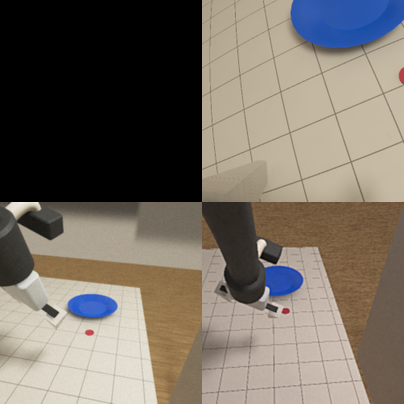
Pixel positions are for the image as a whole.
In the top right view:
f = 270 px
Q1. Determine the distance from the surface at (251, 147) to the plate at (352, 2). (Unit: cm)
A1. 23.0

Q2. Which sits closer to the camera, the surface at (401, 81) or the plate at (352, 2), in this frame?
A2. surface at (401, 81)

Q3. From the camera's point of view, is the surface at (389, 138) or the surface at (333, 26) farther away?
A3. surface at (333, 26)

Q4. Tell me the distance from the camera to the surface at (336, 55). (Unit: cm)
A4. 31.8

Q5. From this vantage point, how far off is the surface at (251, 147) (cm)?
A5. 31.8

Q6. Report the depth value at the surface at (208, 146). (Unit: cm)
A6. 34.9

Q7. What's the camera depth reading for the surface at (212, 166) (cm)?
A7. 33.3

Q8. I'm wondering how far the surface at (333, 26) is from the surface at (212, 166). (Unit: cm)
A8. 24.3

